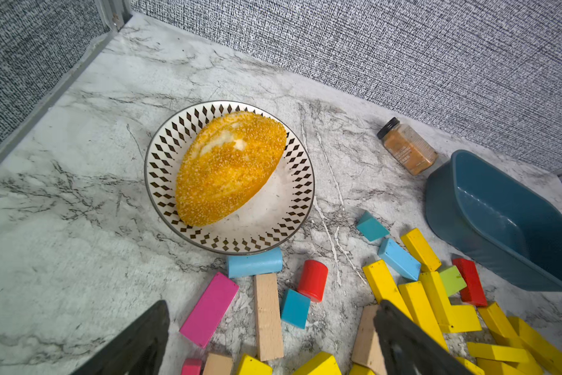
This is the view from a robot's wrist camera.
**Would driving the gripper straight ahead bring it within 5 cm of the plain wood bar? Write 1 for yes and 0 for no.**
0

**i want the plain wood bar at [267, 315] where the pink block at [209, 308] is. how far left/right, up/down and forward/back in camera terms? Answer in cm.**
Left by 5.6 cm, up by 1.3 cm and back by 1.2 cm

